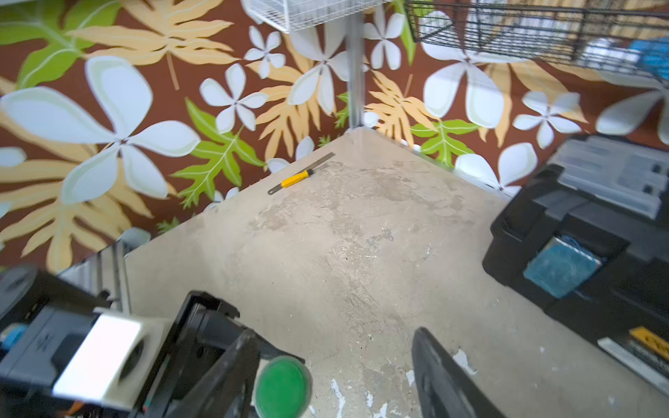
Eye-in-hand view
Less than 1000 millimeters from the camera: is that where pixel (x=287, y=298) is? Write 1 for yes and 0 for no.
1
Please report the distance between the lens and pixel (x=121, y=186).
488 millimeters
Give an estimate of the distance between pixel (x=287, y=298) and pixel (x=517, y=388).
342 millimeters
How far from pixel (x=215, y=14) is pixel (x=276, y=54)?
141 millimeters
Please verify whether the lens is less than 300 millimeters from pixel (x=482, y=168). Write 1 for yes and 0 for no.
0
